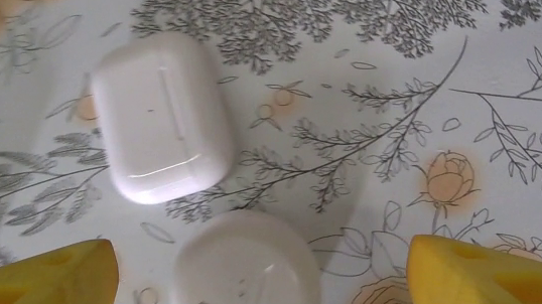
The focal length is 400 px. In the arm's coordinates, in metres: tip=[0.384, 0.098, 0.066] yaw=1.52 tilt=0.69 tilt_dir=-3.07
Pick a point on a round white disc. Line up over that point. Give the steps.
Round white disc: at (247, 281)
Where the gripper would land: (271, 246)
Error right in the picture: about -0.007 m
Error up in the picture: about -0.010 m
Picture right, in the arm's axes = (cos(yaw), sin(yaw)) = (cos(1.52), sin(1.52)) = (0.051, 0.999)
Picture up, in the arm's axes = (-sin(yaw), cos(yaw)) = (-0.999, 0.051)
Move = error right * picture right + error up * picture up = -0.007 * (0.051, 0.999) + (-0.010) * (-0.999, 0.051) = (0.010, -0.008) m
Goal = tip + move = (0.384, 0.098) + (0.010, -0.008) = (0.394, 0.090) m
Length of the move = sqrt(0.010^2 + (-0.008)^2) = 0.013 m
Lined up to begin with (within 0.02 m)? 0.013 < 0.02, so yes
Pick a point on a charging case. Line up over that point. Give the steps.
Charging case: at (161, 119)
Where the gripper would land: (271, 246)
Error right in the picture: about -0.036 m
Error up in the picture: about 0.041 m
Picture right, in the arm's axes = (cos(yaw), sin(yaw)) = (cos(1.52), sin(1.52)) = (0.051, 0.999)
Picture up, in the arm's axes = (-sin(yaw), cos(yaw)) = (-0.999, 0.051)
Move = error right * picture right + error up * picture up = -0.036 * (0.051, 0.999) + 0.041 * (-0.999, 0.051) = (-0.043, -0.034) m
Goal = tip + move = (0.384, 0.098) + (-0.043, -0.034) = (0.341, 0.064) m
Length of the move = sqrt((-0.043)^2 + (-0.034)^2) = 0.055 m
Lined up to begin with (within 0.02 m)? 0.055 >= 0.02, so no
